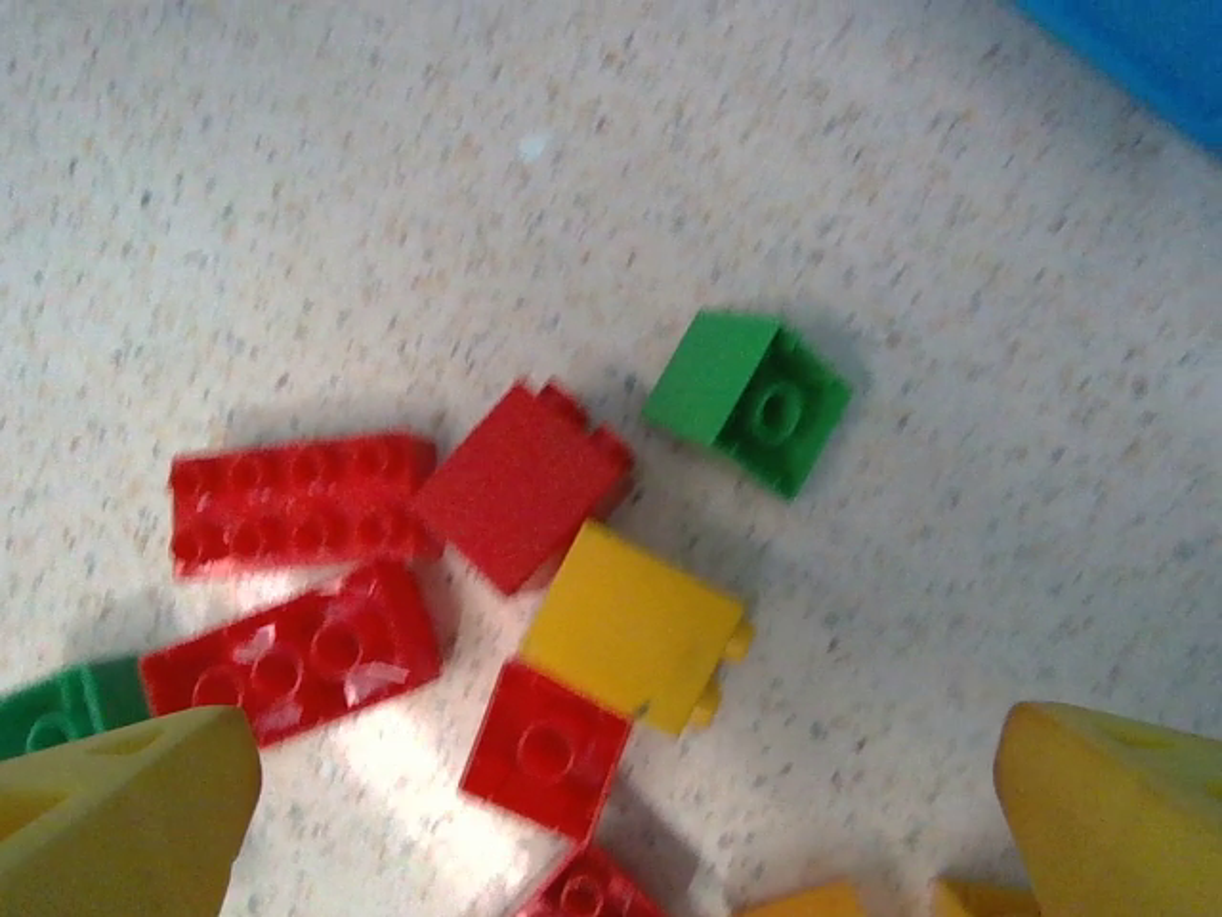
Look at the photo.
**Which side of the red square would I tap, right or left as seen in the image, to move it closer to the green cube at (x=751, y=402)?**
left

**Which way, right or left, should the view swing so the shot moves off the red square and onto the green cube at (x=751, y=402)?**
right

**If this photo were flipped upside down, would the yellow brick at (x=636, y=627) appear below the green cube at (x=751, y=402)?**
no

